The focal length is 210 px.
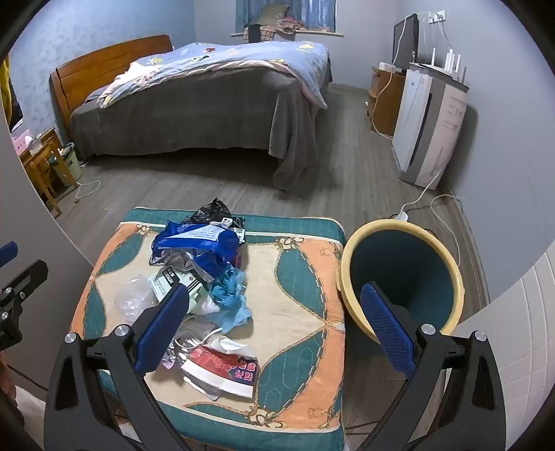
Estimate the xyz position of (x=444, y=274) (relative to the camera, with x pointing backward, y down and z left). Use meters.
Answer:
(-0.321, 0.095, -0.341)

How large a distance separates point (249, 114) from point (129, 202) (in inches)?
27.39

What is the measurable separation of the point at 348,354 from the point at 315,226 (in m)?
0.34

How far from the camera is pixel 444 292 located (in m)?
0.31

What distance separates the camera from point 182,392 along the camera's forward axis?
0.700 ft

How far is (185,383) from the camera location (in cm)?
22.4

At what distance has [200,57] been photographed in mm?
754

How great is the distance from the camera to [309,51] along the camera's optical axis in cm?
100.1

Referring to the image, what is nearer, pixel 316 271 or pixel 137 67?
pixel 316 271

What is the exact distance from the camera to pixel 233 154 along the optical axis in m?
1.08

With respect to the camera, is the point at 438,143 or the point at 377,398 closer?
the point at 377,398

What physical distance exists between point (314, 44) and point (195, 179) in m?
1.50

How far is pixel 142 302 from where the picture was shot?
0.28m

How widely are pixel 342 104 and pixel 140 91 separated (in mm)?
1812

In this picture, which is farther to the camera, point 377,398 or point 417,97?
point 417,97

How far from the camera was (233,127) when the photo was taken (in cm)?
78.7

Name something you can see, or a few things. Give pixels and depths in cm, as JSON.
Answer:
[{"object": "waste bin", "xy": [402, 278], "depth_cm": 43.8}, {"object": "bed", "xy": [194, 97], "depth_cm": 74.6}, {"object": "worktop", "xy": [298, 278], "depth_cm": 34.0}, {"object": "red-and-white packet", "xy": [222, 371], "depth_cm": 22.5}]

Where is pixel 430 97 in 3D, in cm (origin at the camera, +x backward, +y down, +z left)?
(-59.3, -54.5, -65.6)
